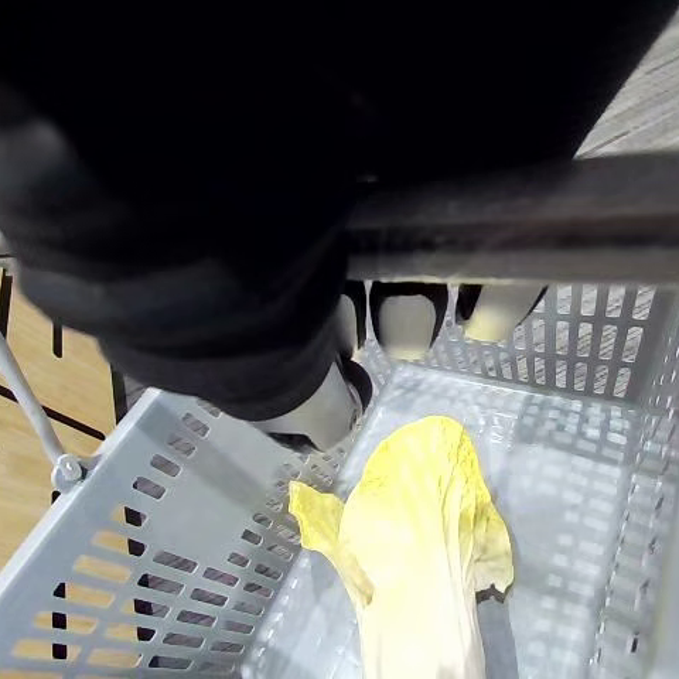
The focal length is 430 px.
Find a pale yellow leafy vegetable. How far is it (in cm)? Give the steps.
Pixel: (425, 509)
Opposite edges: (350, 596), (503, 523)
Size in the image = sqrt((503 - 350)^2 + (596 - 523)^2) = 170 px
Physical size: about 11.1 cm
Distance = focal length * physical size / size in the image = 430 * 11.1 / 170 = 28.1 cm
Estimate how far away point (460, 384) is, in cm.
38.3
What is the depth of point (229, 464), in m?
0.286
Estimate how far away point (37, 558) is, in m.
0.206
